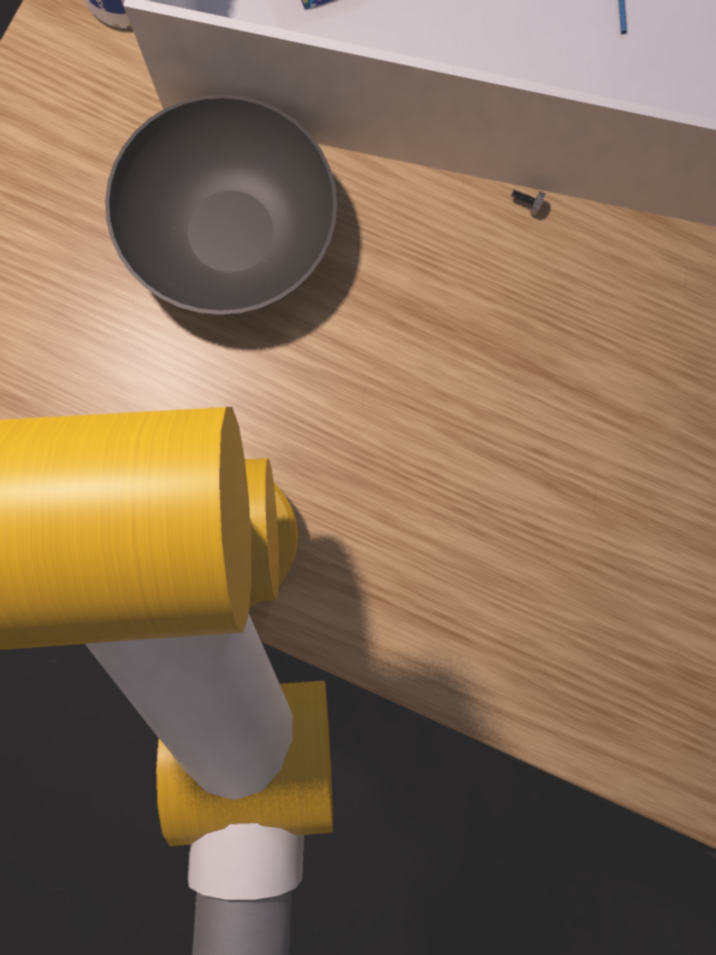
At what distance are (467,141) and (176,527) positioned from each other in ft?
1.52

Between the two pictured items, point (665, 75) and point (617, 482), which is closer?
point (617, 482)

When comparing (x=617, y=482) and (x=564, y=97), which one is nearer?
(x=564, y=97)

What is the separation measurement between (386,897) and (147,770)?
48.7cm

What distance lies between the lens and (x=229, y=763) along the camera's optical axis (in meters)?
0.37

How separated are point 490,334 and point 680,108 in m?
0.27

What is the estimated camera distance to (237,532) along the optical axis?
0.28 meters

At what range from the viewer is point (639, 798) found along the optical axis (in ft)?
1.86

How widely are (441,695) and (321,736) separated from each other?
0.582 ft

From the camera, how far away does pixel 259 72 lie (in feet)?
1.76

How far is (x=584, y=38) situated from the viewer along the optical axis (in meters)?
0.63

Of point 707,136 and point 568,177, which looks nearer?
point 707,136

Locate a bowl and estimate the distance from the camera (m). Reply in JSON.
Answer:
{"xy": [221, 204], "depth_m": 0.602}

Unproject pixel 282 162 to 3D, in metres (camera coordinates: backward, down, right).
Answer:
(-0.592, -0.265, -0.064)

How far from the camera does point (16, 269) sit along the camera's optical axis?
23.37 inches

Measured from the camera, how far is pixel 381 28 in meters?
0.63

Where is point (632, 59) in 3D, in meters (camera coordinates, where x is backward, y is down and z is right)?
(-0.632, -0.376, 0.247)

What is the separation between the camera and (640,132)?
20.46 inches
